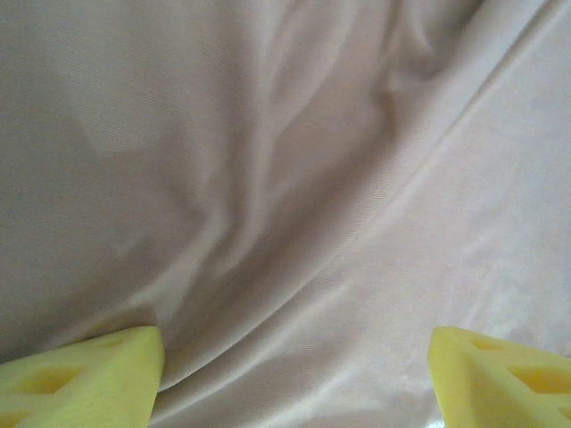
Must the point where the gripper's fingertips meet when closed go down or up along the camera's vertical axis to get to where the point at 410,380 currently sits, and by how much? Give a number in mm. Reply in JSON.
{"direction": "down", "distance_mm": 38}

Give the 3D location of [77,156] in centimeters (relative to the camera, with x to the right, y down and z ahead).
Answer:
(-4.9, -1.3, 8.0)

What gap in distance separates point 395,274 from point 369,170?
1.74 inches

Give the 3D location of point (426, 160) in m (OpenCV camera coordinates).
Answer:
(0.052, -0.021, 0.132)

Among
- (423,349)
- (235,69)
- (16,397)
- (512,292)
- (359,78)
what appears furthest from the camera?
(512,292)

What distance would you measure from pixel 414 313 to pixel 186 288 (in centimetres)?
9.8

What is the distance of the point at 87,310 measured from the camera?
0.281ft

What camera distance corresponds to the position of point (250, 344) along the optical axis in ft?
0.361

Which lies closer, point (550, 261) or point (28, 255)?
point (28, 255)

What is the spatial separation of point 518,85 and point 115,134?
155mm

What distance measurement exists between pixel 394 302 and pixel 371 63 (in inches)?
3.56

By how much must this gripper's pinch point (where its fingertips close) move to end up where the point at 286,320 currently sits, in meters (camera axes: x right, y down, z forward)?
(-0.002, 0.000, 0.023)

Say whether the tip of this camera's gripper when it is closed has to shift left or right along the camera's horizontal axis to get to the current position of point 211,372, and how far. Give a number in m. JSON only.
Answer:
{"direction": "left", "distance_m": 0.025}

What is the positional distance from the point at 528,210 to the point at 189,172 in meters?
0.166

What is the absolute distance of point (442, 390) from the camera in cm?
8.7

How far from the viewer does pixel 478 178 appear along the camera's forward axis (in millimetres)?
154

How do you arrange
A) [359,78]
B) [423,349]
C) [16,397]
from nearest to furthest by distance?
[16,397], [359,78], [423,349]

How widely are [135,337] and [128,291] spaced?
13 millimetres

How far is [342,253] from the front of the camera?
12.3cm

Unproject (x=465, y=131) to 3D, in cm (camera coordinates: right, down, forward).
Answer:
(7.2, -3.4, 14.2)

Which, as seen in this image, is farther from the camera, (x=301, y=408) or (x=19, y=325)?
(x=301, y=408)

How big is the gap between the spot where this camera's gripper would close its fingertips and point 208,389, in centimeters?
3.3

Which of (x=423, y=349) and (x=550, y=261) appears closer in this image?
(x=423, y=349)

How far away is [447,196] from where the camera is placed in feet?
0.485

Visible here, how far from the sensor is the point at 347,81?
0.375 ft

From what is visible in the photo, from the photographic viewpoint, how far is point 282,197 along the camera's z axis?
0.356 ft

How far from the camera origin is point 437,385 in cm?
8.8
